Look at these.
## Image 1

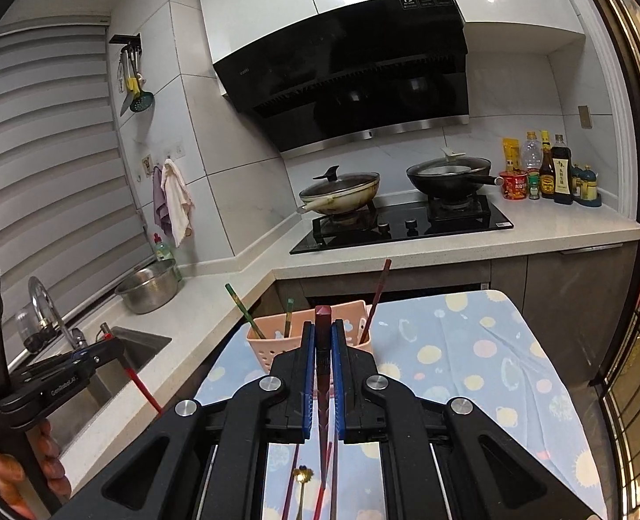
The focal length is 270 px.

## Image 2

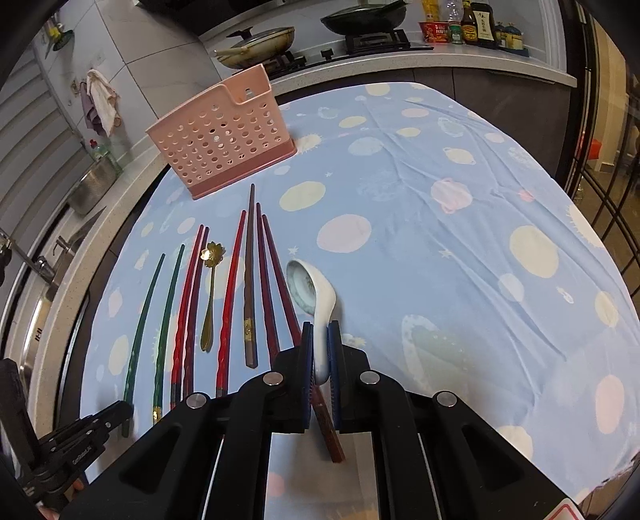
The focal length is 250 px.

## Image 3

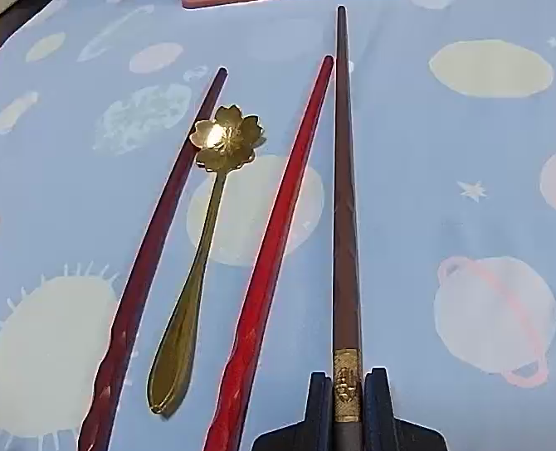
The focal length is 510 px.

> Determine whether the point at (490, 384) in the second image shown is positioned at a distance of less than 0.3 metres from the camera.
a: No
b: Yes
b
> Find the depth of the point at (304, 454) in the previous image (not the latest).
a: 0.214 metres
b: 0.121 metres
b
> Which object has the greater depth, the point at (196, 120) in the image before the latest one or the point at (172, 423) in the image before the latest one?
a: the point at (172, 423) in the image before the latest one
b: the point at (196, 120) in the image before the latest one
b
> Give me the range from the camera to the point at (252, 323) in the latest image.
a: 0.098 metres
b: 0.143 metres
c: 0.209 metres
b
